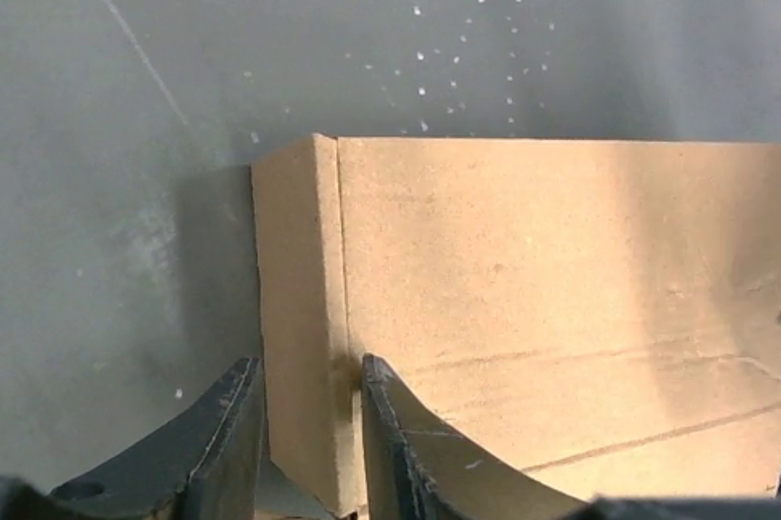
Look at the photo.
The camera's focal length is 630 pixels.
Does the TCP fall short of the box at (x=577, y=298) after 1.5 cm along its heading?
Yes
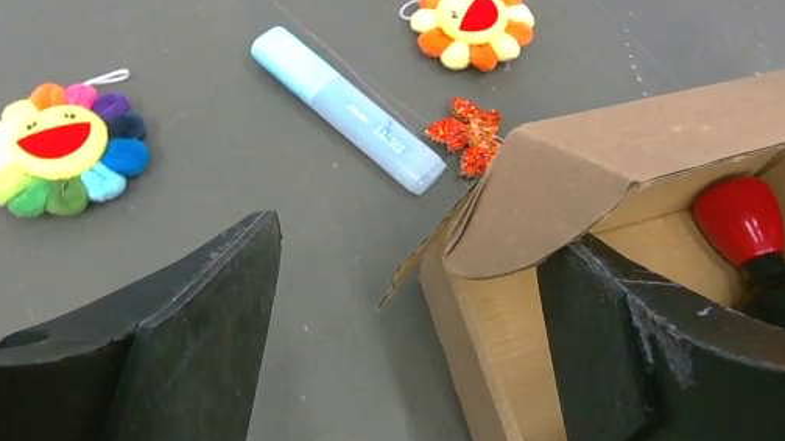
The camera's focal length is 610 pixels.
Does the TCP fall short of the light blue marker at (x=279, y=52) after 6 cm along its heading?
Yes
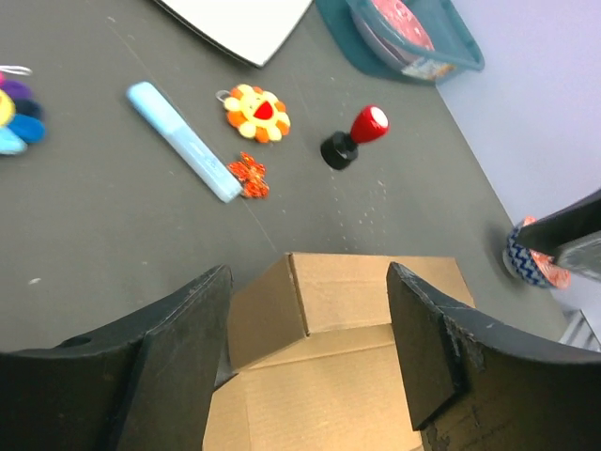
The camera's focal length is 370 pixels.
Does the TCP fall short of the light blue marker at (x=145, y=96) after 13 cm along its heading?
Yes
